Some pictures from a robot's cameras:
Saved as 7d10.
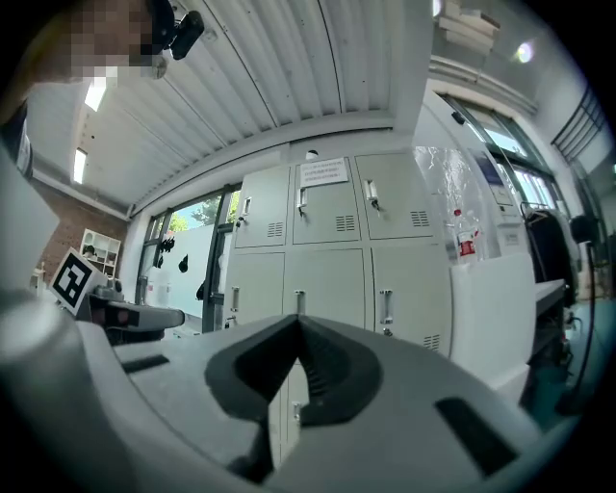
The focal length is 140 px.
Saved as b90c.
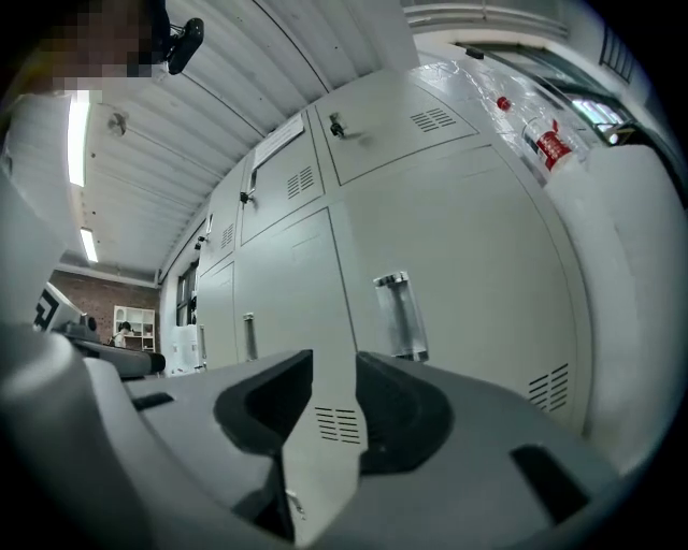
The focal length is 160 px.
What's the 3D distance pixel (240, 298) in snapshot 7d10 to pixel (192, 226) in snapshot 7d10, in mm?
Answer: 2072 millimeters
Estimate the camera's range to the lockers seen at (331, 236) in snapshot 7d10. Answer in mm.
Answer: 537 millimeters
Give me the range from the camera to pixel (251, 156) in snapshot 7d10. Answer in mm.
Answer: 1480 millimeters
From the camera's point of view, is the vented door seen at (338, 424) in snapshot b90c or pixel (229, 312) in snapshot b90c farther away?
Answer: pixel (229, 312) in snapshot b90c
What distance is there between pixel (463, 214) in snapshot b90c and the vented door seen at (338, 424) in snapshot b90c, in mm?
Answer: 339 millimeters
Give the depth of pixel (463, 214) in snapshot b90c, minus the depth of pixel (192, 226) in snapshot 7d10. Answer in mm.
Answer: -1791 millimeters
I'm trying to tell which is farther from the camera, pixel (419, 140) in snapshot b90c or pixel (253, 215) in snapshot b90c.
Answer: pixel (253, 215) in snapshot b90c
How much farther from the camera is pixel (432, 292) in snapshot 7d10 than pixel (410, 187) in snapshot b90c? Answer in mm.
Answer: 178 millimeters
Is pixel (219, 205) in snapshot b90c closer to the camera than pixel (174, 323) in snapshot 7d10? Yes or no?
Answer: no
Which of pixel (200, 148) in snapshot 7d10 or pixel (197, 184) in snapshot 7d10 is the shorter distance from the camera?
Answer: pixel (200, 148) in snapshot 7d10
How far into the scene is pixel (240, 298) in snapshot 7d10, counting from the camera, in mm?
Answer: 569 millimeters
